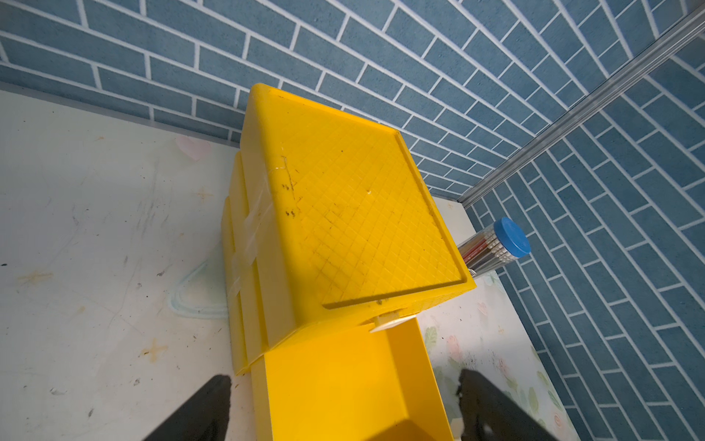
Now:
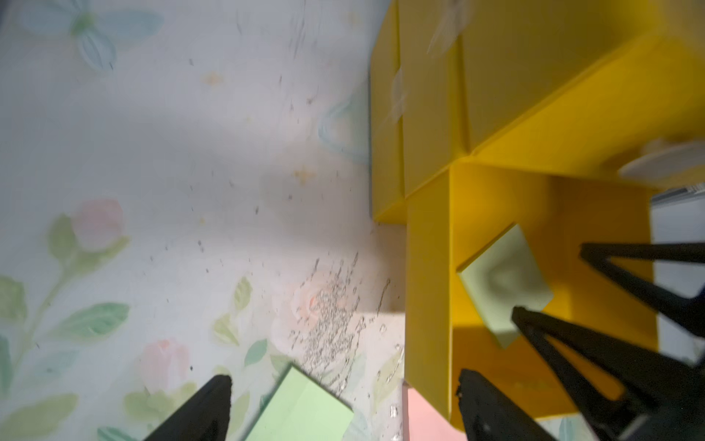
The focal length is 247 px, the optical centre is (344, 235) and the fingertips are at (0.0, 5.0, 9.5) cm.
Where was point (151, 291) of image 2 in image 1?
out of view
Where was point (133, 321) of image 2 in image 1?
out of view
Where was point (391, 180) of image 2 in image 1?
[240, 344]
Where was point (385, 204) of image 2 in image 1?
[239, 364]
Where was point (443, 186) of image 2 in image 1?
[261, 371]
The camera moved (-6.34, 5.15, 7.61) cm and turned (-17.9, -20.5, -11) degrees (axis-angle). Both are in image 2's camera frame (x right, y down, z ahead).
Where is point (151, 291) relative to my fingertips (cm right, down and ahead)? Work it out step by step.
Same point in image 1: out of view, so can't triangulate
Estimated depth ~ 22.3 cm
Right of the camera ~ -17.5 cm
Down from the camera ~ 4.6 cm
Offset = (right, down, depth) - fingertips = (-17.5, 4.6, 22.3) - (0.0, 5.0, 9.5) = (-17.5, -0.4, 12.8) cm
Would closing now pinch that exact spot? no
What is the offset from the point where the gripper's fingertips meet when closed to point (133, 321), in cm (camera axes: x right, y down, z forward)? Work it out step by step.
Same point in image 1: out of view, so can't triangulate
Estimated depth ~ 21.6 cm
Right of the camera ~ -18.5 cm
Down from the camera ~ 7.0 cm
Offset = (right, down, depth) - fingertips = (-18.5, 7.0, 21.6) - (0.0, 5.0, 9.5) = (-18.5, 2.0, 12.1) cm
Would closing now pinch that exact spot? no
